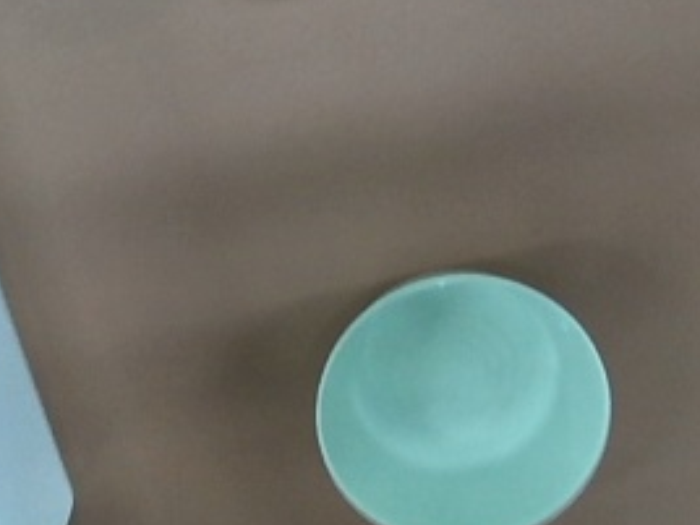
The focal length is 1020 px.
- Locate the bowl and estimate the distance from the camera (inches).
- (x=461, y=408), 18.0 inches
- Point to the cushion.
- not visible
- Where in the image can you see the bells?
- bells not found
